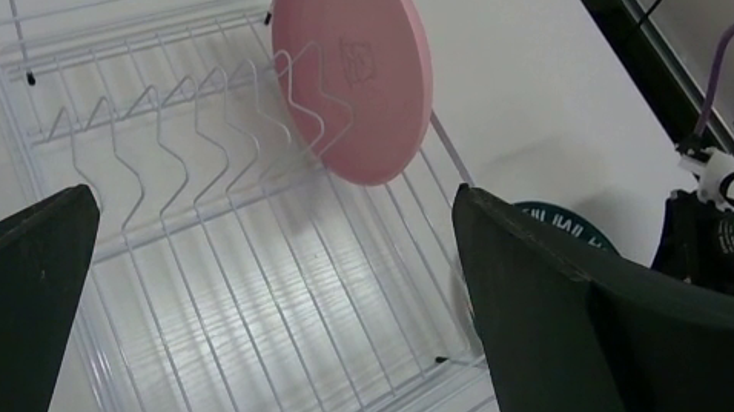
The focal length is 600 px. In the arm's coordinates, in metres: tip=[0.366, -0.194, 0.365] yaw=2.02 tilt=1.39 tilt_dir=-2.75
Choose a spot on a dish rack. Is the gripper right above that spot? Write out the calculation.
Dish rack: at (274, 322)
Spot straight below the gripper: (144, 374)
Error right in the picture ≈ 0.099 m
Error up in the picture ≈ 0.042 m
Picture right, in the arm's axes = (cos(yaw), sin(yaw)) = (cos(2.02), sin(2.02)) = (-0.434, 0.901)
Picture up, in the arm's axes = (-sin(yaw), cos(yaw)) = (-0.901, -0.434)
Move = error right * picture right + error up * picture up = 0.099 * (-0.434, 0.901) + 0.042 * (-0.901, -0.434) = (-0.081, 0.071) m
Goal = tip + move = (0.366, -0.194) + (-0.081, 0.071) = (0.285, -0.123) m
Length of the move = sqrt((-0.081)^2 + 0.071^2) = 0.108 m
Lined up (within 0.02 m)? 0.108 >= 0.02, so no
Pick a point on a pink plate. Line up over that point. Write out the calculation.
Pink plate: at (346, 19)
Spot straight below the gripper: (144, 374)
Error right in the picture ≈ 0.115 m
Error up in the picture ≈ 0.246 m
Picture right, in the arm's axes = (cos(yaw), sin(yaw)) = (cos(2.02), sin(2.02)) = (-0.434, 0.901)
Picture up, in the arm's axes = (-sin(yaw), cos(yaw)) = (-0.901, -0.434)
Move = error right * picture right + error up * picture up = 0.115 * (-0.434, 0.901) + 0.246 * (-0.901, -0.434) = (-0.272, -0.003) m
Goal = tip + move = (0.366, -0.194) + (-0.272, -0.003) = (0.094, -0.197) m
Length of the move = sqrt((-0.272)^2 + (-0.003)^2) = 0.272 m
Lined up before the move (within 0.02 m)? 0.272 >= 0.02, so no
